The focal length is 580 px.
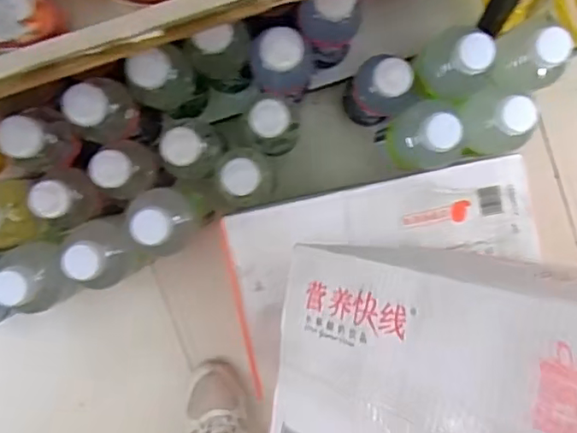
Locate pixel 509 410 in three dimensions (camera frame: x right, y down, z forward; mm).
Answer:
(135, 118, 347)

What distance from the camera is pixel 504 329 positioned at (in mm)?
357

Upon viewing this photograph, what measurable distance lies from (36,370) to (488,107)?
93.6cm

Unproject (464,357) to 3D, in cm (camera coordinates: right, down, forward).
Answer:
(11.6, 9.2, 37.6)

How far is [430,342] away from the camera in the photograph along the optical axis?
1.307 ft

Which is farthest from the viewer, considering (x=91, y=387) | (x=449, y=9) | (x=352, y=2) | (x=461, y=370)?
(x=91, y=387)

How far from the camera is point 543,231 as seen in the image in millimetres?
851

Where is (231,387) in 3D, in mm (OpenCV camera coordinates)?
(-80, 240, 817)

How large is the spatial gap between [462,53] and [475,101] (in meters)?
0.090

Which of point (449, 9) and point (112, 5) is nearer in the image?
point (112, 5)

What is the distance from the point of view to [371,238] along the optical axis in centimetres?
64.1

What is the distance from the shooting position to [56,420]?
1.124 metres

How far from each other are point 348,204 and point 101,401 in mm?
758

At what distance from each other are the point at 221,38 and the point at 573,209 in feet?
1.900

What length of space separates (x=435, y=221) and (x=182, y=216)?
28.5cm

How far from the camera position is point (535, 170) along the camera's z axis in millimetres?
845

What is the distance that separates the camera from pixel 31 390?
43.87 inches

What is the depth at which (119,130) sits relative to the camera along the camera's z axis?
2.145 ft

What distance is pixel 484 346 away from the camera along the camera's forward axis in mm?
366

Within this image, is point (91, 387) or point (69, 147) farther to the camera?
point (91, 387)

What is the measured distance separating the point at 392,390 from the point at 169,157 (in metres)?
0.340

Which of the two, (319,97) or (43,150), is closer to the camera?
(43,150)

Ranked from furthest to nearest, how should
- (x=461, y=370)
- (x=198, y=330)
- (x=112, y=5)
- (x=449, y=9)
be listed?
(x=198, y=330) > (x=449, y=9) > (x=112, y=5) > (x=461, y=370)
